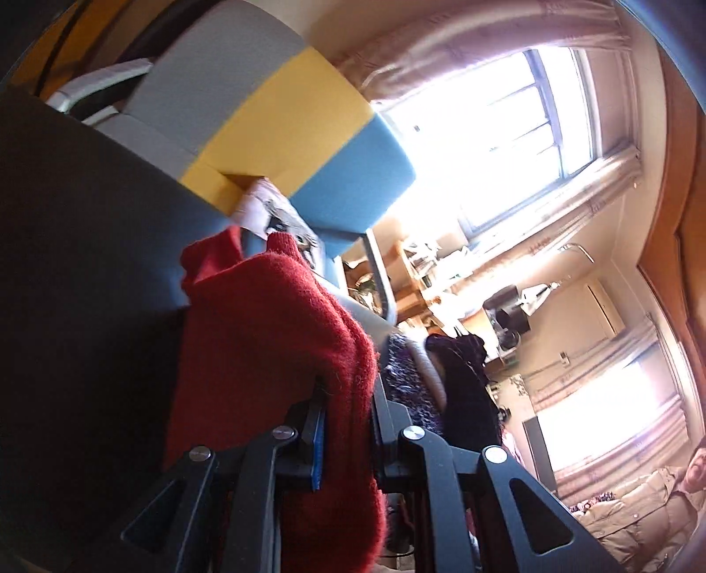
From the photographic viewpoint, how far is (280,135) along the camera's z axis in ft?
2.519

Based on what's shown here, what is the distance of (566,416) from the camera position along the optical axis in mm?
2027

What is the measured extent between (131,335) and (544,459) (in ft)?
10.698

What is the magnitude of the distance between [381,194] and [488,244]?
1.014 meters

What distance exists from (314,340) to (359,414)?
1.36 inches

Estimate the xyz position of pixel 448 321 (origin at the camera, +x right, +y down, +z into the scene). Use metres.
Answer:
(0.584, 0.091, 1.514)

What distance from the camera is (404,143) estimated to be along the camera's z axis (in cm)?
116.4

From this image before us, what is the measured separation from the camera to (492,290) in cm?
178.2

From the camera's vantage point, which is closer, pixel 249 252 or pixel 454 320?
pixel 249 252

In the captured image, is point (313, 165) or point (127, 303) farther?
point (313, 165)

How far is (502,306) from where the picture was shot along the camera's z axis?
2363mm

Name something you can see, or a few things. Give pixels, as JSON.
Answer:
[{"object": "red sweater", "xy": [273, 335]}, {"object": "bright window", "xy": [495, 132]}, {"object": "beige jacket", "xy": [635, 510]}]

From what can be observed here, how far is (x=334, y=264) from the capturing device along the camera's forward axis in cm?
120.4

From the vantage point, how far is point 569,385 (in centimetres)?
212.9

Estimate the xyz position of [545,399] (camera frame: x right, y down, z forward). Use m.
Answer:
(2.158, 1.020, 2.279)

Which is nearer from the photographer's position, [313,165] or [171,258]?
[171,258]

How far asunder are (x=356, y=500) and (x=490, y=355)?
2532mm

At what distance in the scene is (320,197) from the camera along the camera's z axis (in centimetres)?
98.7
